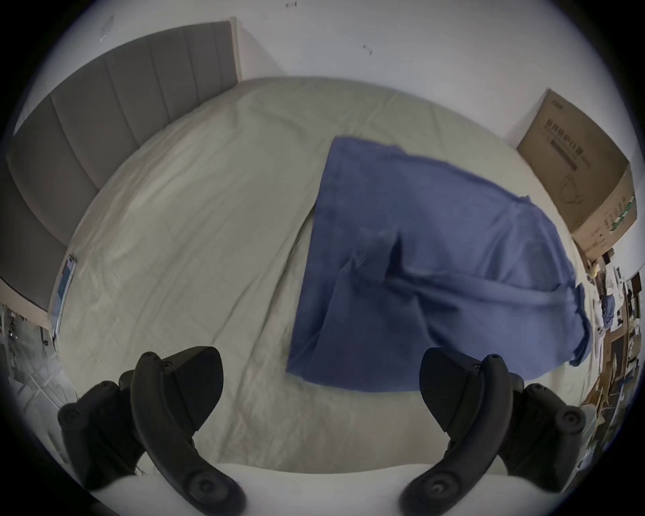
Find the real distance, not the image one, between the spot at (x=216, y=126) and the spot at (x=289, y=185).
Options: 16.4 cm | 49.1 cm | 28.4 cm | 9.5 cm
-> 28.4 cm
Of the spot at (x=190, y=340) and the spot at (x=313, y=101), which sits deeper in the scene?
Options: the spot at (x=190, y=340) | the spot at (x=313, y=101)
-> the spot at (x=313, y=101)
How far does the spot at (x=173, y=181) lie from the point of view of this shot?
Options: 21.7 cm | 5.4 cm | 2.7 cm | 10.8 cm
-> 21.7 cm
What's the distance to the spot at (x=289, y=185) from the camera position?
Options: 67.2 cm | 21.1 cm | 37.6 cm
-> 21.1 cm
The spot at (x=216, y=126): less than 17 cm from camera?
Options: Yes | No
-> No
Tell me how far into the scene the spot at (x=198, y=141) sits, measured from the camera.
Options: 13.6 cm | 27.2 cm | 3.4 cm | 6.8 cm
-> 27.2 cm
